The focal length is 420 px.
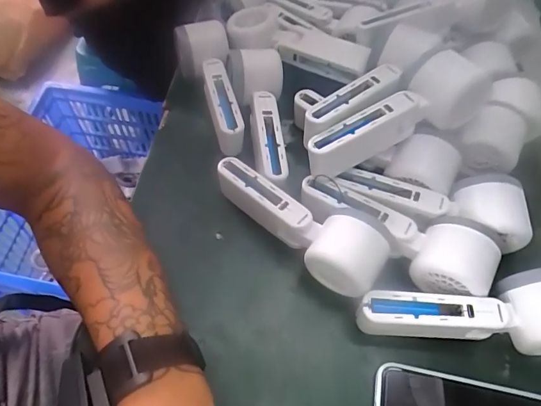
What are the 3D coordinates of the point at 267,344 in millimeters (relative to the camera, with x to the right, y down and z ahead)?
(-2, 116, 340)

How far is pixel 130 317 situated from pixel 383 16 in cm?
38.3

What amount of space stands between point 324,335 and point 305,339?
16mm

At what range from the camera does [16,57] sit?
1410mm

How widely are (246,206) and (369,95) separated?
0.481 feet

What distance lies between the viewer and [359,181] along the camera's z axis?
0.388m

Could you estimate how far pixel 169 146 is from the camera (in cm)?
45.4

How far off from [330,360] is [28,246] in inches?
32.00

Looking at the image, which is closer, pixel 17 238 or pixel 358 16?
pixel 358 16

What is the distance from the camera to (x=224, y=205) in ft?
1.320

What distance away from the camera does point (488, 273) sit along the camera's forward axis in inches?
13.37

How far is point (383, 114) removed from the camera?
36.5 cm

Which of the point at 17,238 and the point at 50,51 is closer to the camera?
the point at 17,238

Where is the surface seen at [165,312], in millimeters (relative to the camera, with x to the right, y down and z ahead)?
(-73, 75, 282)

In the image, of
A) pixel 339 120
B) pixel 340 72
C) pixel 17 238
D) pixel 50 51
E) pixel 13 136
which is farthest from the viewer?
pixel 50 51

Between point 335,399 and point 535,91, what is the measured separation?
1.118ft

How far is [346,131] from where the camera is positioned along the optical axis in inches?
14.35

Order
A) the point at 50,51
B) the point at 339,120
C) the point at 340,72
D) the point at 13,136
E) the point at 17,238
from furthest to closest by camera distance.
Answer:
the point at 50,51, the point at 17,238, the point at 340,72, the point at 339,120, the point at 13,136

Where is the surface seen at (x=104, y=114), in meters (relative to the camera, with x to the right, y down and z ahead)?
(-0.389, -0.206, 0.945)

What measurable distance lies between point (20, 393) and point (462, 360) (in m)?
0.427

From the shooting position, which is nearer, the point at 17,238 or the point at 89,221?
the point at 89,221

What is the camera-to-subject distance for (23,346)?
454mm

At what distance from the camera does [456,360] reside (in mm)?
340
